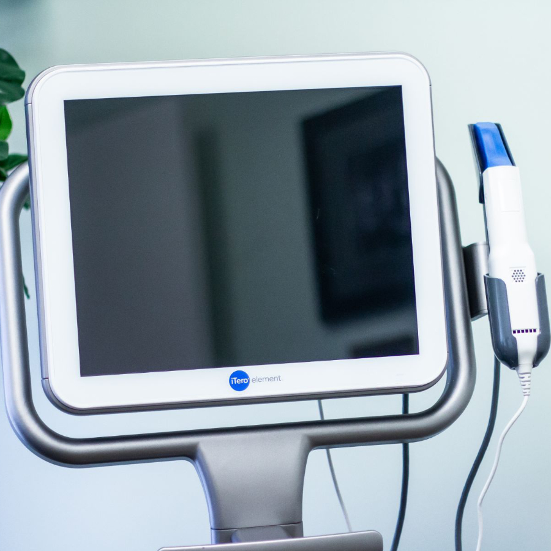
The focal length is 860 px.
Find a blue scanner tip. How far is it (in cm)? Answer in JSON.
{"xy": [490, 146], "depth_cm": 101.7}
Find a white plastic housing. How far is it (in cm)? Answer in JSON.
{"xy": [512, 254], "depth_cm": 97.4}
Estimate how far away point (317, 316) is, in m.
0.96
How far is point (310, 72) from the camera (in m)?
0.98
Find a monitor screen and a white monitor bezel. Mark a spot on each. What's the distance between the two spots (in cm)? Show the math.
Monitor screen: at (241, 228), depth ≈ 96.4 cm
White monitor bezel: at (219, 377), depth ≈ 94.8 cm
Offset across the image ≈ 16.6 cm
Depth offset = 96.4 - 94.8 = 1.6 cm
Straight-line distance = √(offset across the image² + depth offset²) = √(16.6² + 1.6²) = 16.7 cm
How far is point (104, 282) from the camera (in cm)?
94.6
